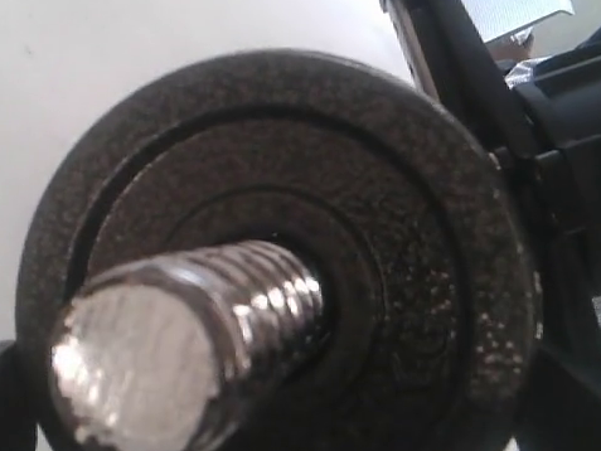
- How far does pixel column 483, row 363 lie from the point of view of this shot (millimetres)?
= 101
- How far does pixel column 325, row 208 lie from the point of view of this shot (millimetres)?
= 104
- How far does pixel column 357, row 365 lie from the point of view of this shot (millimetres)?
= 103
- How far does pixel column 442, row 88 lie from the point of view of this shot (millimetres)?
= 176
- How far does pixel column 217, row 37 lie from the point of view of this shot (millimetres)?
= 358
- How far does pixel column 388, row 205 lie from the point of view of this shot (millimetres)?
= 103
